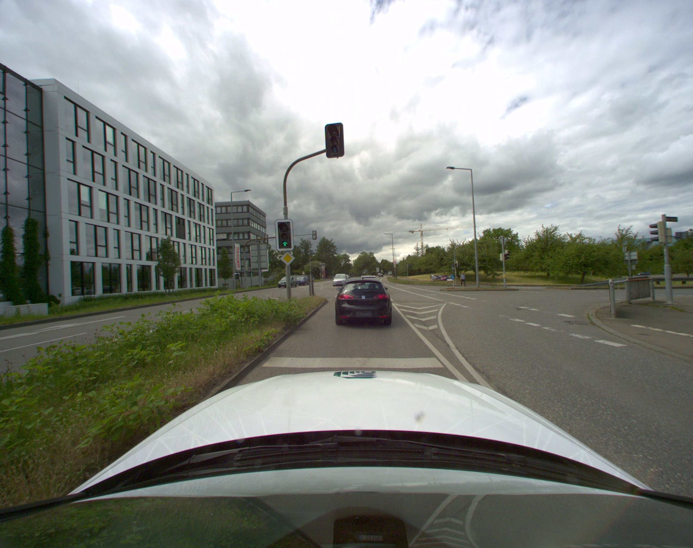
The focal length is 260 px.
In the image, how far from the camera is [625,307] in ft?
30.9

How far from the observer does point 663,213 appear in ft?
35.0

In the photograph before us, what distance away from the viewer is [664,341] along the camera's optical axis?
526 centimetres

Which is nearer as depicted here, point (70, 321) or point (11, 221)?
point (70, 321)

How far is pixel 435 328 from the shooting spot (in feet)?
23.7

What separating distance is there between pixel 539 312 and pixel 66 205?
34.2m

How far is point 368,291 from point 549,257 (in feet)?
120

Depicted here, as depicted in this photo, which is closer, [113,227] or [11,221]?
[11,221]

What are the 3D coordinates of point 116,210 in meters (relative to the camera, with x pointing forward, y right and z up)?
(26.84, -24.31, 6.28)

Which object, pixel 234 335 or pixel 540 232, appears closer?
pixel 234 335

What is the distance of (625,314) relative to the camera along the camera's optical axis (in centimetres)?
814

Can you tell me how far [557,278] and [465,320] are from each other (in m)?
39.6

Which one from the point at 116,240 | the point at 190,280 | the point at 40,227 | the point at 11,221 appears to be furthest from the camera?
the point at 190,280

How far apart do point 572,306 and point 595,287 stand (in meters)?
14.3

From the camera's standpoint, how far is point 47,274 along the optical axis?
70.5 feet

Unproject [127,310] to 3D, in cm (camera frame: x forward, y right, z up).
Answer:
(1287, -1112, -188)

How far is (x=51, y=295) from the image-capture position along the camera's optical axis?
21.6 metres

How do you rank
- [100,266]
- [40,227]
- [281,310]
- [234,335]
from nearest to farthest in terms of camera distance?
[234,335], [281,310], [40,227], [100,266]

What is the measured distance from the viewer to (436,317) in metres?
9.05

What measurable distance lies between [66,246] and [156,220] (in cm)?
1145

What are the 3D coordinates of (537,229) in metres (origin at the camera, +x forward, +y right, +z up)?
(38.84, 27.94, 6.33)

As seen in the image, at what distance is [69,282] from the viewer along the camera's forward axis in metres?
21.9

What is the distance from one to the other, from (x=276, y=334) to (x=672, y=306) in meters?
13.4
